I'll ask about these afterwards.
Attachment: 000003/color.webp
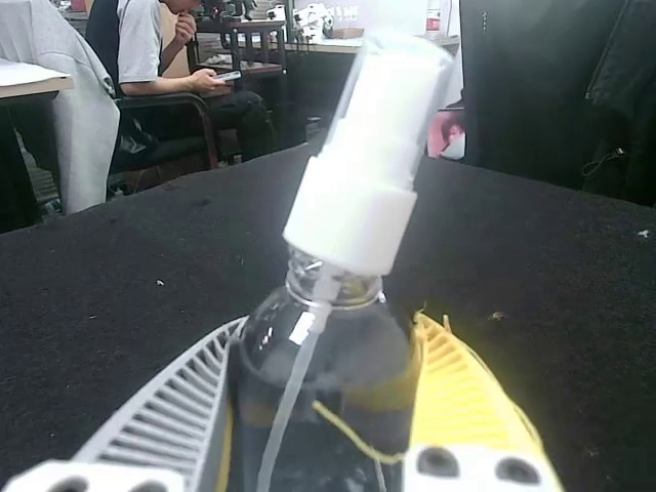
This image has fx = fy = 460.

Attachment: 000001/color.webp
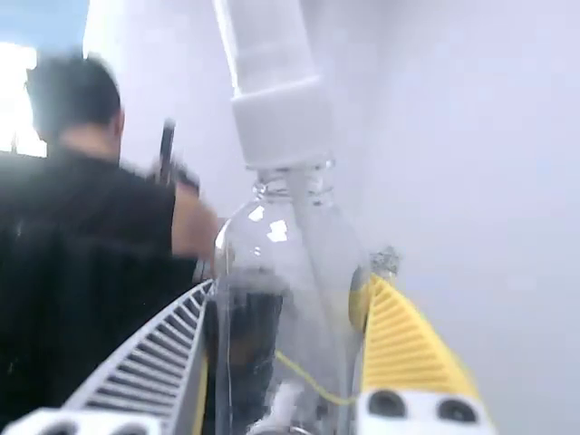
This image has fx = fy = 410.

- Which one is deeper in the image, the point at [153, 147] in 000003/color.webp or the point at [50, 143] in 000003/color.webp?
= point at [153, 147] in 000003/color.webp
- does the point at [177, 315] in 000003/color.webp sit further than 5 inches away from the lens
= yes
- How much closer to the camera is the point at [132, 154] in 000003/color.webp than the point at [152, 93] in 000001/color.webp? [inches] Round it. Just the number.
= 20
